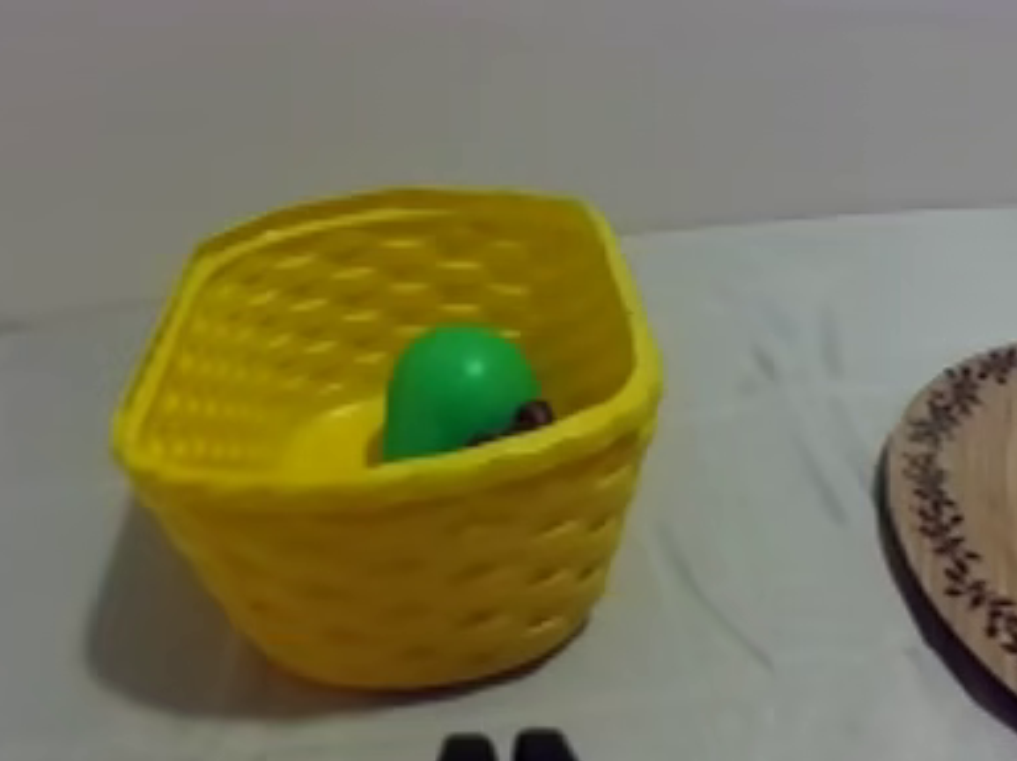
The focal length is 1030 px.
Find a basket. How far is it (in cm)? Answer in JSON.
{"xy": [394, 506], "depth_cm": 30.7}
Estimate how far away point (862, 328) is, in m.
0.553
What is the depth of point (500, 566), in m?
0.337
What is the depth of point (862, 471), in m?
0.456
